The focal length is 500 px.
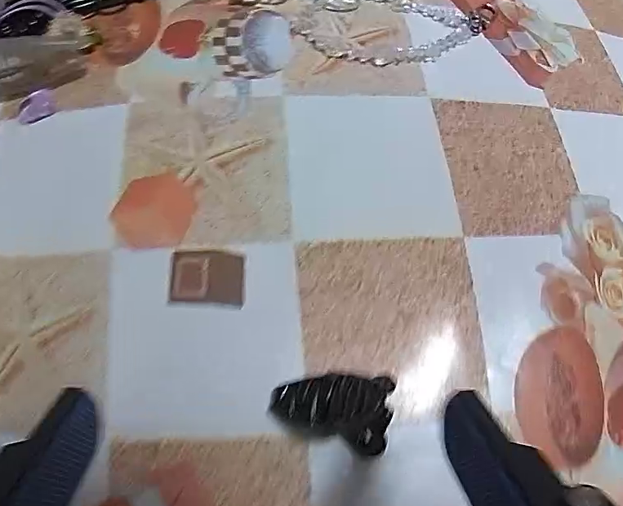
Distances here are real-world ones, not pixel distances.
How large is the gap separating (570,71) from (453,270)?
144 millimetres

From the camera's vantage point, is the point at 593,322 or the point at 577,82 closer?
the point at 593,322

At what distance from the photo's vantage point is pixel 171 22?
0.701ft

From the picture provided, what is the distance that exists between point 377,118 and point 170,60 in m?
0.093

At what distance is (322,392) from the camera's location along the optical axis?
150 mm

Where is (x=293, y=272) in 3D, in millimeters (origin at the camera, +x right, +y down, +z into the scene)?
(-6, 7, 172)

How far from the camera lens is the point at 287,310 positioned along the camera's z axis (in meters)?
0.166

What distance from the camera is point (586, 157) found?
20.8 cm

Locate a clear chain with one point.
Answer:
(392, 27)

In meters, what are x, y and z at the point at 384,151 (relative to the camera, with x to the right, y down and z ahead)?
(0.029, -0.040, 0.195)

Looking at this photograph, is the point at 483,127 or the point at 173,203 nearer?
the point at 173,203

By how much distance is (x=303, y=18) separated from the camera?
0.727 feet

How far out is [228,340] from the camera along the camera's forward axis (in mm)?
160

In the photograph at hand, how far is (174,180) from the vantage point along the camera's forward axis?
181mm

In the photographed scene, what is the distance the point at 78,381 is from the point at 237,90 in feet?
0.424

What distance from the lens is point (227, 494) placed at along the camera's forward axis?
14.1 centimetres

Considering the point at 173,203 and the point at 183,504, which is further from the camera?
the point at 173,203

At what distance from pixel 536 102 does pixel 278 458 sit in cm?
19.3
